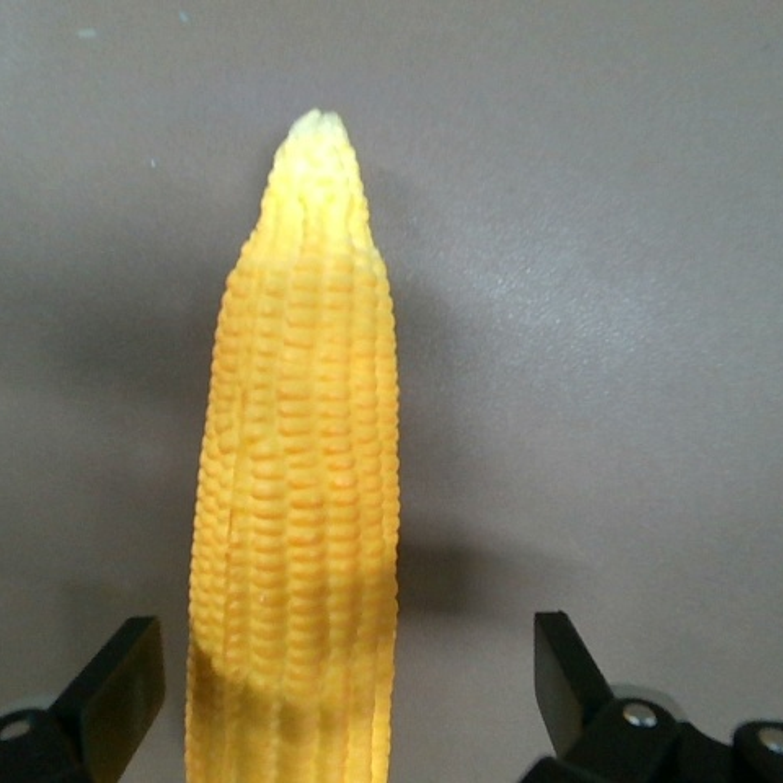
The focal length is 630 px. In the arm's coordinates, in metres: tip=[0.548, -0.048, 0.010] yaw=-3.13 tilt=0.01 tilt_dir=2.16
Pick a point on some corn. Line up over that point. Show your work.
Corn: pixel (292, 579)
Spot straight below the gripper: (350, 623)
Error right in the image ≈ -0.009 m
Error up in the image ≈ 0.028 m
Image right, in the arm's axes = (cos(yaw), sin(yaw)) = (cos(-3.13), sin(-3.13)) = (-1.000, -0.012)
Image up, in the arm's axes = (-sin(yaw), cos(yaw)) = (0.012, -1.000)
Move = error right × image right + error up × image up = -0.009 × (-1.000, -0.012) + 0.028 × (0.012, -1.000) = (0.009, -0.028) m
Target = tip + move = (0.548, -0.048) + (0.009, -0.028) = (0.557, -0.076) m
Length of the move = √(0.009² + (-0.028)²) = 0.029 m
Lined up already (within 0.02 m)? 0.029 ≥ 0.02, so no
